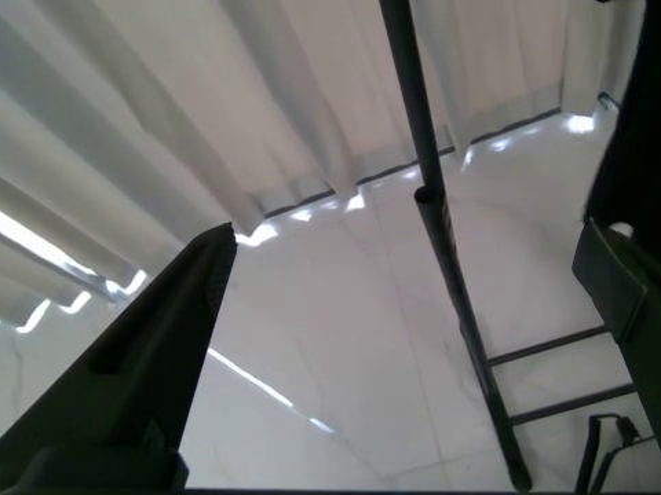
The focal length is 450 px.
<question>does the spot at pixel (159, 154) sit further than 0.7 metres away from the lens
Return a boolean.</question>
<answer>True</answer>
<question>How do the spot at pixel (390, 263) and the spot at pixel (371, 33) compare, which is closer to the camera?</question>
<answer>The spot at pixel (371, 33)</answer>
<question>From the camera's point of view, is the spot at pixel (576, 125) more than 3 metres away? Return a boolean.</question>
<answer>False</answer>
